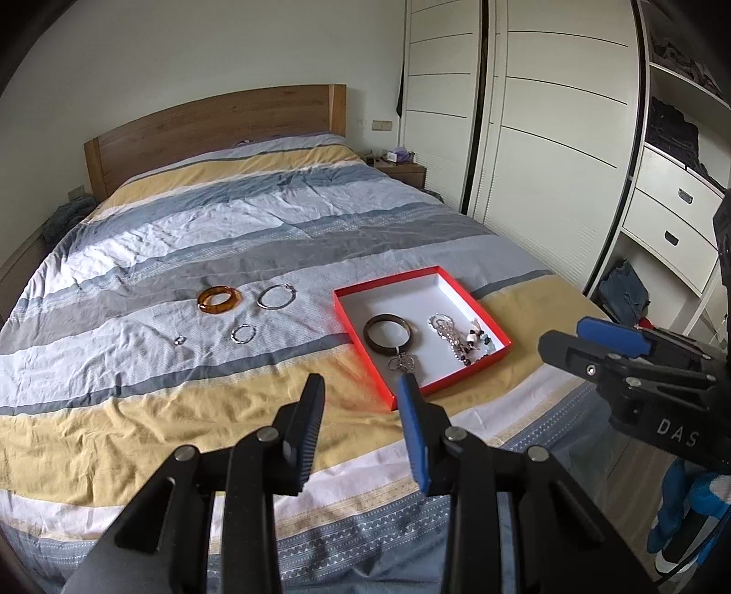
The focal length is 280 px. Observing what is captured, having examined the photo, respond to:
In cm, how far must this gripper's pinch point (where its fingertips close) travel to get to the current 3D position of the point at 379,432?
20.0

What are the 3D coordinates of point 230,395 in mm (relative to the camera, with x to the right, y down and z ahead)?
(-170, 114, 323)

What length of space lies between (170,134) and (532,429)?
2092 mm

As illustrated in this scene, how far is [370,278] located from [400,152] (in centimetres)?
168.6

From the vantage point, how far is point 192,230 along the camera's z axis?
2.362ft

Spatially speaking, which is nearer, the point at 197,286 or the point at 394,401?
the point at 394,401

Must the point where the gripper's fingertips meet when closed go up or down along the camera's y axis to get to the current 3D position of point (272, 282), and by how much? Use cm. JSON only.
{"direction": "up", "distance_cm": 8.3}

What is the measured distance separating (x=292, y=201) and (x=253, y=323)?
58.2 cm

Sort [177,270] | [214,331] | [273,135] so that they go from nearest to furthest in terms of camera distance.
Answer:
[214,331], [177,270], [273,135]

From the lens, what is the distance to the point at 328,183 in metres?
1.057

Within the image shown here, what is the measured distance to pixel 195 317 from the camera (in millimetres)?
429

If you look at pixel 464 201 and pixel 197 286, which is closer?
pixel 197 286

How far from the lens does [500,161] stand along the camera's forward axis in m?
1.234

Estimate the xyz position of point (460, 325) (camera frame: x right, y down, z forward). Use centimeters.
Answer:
(16.3, 2.9, 44.1)

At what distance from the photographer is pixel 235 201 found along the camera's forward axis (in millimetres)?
903

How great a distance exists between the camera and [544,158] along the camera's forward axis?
3.202 ft

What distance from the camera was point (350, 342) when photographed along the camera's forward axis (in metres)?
0.404

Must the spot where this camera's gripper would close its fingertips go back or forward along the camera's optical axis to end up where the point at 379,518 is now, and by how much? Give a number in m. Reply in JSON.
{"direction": "forward", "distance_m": 0.086}

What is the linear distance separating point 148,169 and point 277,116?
3.017 ft

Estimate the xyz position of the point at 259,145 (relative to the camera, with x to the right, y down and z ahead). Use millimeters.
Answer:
(-596, -948, 1361)

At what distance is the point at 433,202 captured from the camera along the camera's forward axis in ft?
2.937

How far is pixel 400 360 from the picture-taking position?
1.259 feet

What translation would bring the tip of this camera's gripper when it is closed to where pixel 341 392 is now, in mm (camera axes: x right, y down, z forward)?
(-26, 72, 211)

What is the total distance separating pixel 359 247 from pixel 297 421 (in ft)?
1.812

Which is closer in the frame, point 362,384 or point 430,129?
point 362,384

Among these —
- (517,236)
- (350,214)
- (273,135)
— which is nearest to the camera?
(350,214)

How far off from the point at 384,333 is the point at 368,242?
0.278 metres
